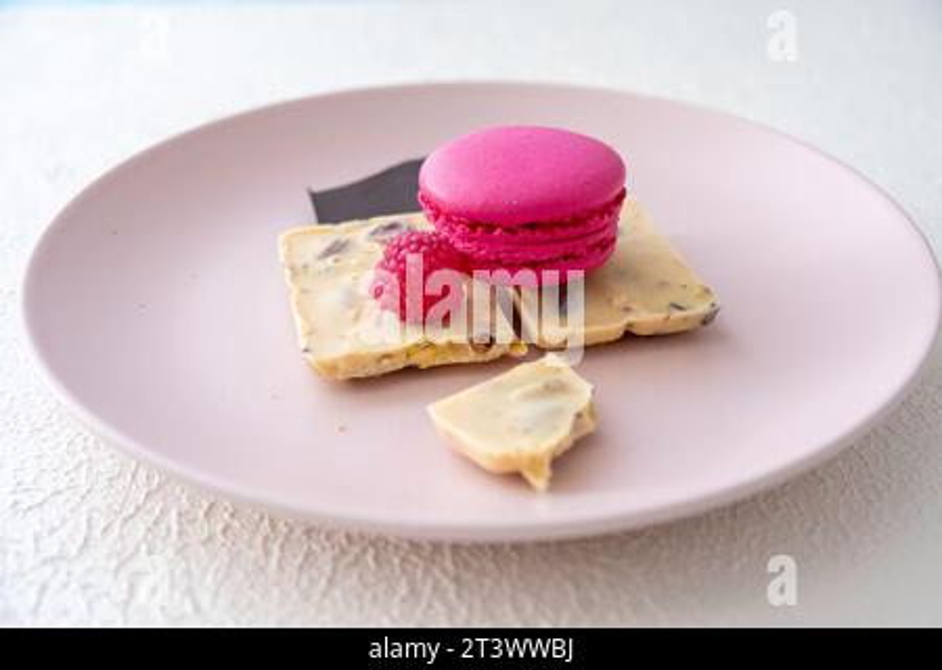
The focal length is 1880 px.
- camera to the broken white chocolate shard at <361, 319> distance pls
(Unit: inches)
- Somewhere near 16 inches.
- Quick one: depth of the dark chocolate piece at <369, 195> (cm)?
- The camera is 47 centimeters from the dark chocolate piece at <369, 195>.
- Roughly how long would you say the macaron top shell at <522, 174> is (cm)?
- Maybe 5 centimeters.
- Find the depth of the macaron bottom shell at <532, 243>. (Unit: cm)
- I'd estimate 41 centimeters.
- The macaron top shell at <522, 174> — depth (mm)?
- Close to 413 millimeters.
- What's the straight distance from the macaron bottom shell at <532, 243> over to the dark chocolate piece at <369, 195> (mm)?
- About 69 millimeters.
